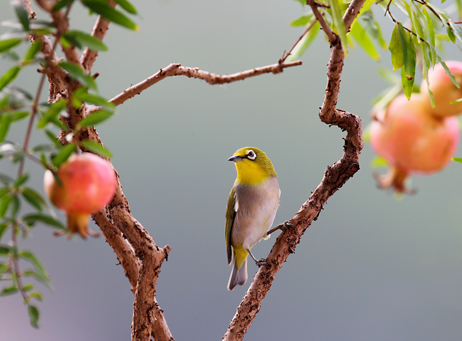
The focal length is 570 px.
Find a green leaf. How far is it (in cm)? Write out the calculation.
Position in the image: (396, 49)
Edges: (396, 24), (397, 69)
Size in pixels = sqrt((397 - 396)**2 + (69 - 24)**2) = 45 px
Actual size ~ 3.2 cm
Depth = focal length * actual size / size in pixels = 570 * 3.2 / 45 = 40.5 cm
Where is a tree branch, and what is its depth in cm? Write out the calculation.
Position in the image: (197, 74)
Edges: (111, 100), (300, 64)
Size in pixels = sqrt((300 - 111)**2 + (100 - 64)**2) = 192 px
Actual size ~ 16.5 cm
Depth = focal length * actual size / size in pixels = 570 * 16.5 / 192 = 49.0 cm
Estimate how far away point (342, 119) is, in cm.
50.0
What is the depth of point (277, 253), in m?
0.55
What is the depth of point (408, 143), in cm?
30.9
